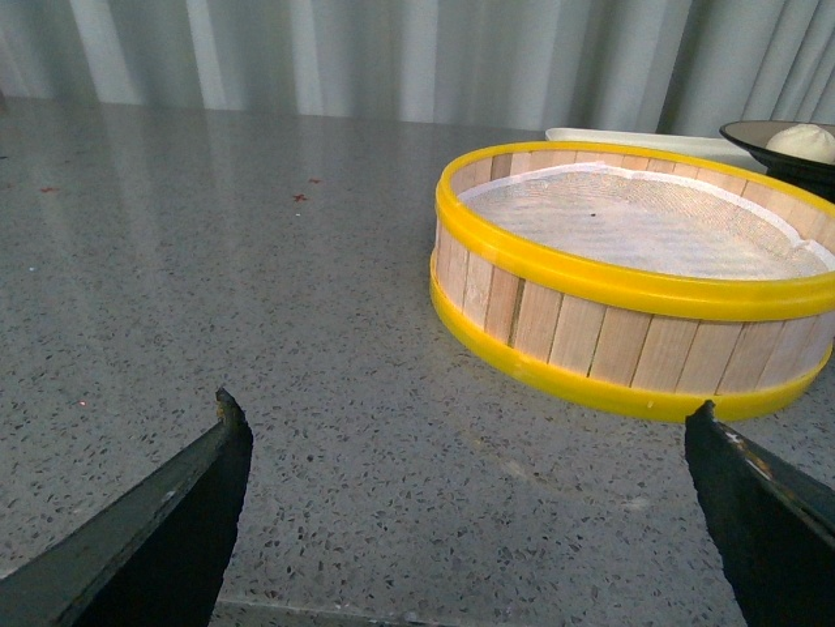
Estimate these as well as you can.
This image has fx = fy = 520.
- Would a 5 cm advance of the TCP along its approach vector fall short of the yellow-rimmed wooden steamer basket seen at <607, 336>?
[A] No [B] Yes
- B
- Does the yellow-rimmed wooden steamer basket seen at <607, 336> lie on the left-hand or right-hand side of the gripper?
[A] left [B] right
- B
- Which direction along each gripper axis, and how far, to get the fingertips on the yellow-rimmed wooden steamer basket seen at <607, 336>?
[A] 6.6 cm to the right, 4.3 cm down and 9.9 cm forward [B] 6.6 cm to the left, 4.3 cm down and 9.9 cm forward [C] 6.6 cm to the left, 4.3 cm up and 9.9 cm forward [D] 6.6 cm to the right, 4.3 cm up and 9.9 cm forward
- A
